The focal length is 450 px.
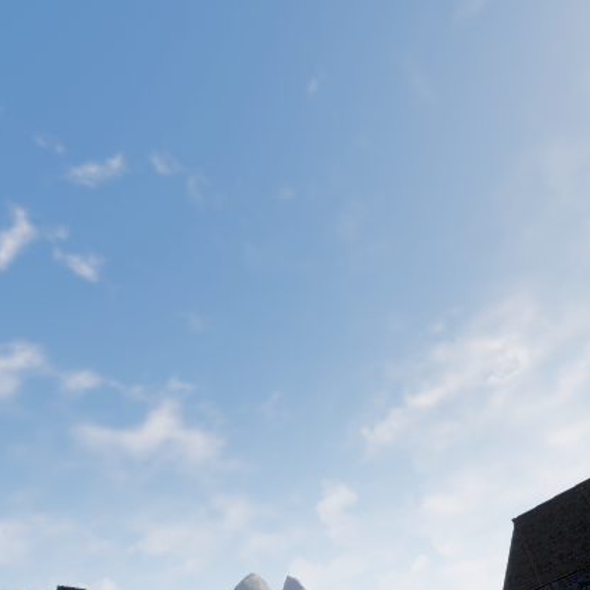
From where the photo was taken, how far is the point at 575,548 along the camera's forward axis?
3161 cm

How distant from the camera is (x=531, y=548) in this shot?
34042 mm

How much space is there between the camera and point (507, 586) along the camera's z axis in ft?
108

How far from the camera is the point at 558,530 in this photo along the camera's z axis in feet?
110

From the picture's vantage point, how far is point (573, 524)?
33149 millimetres
